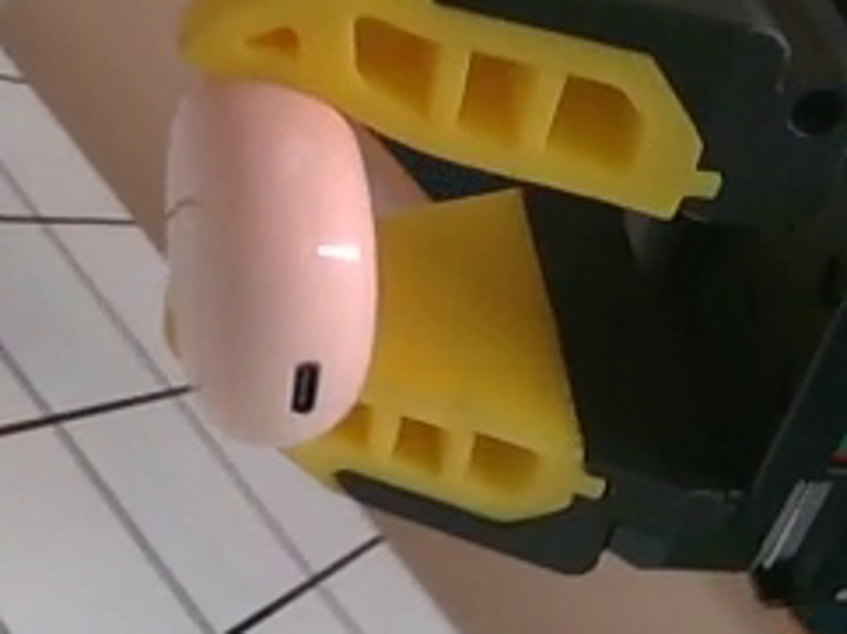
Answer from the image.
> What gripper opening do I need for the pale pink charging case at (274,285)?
2.5 cm
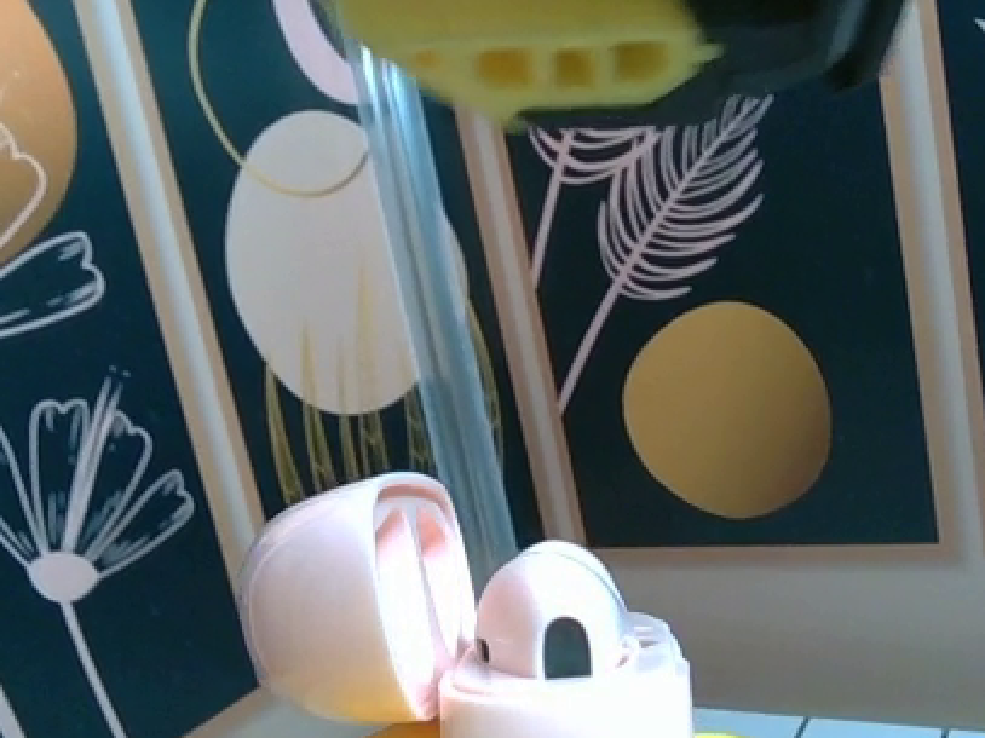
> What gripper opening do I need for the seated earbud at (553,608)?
1.2 cm
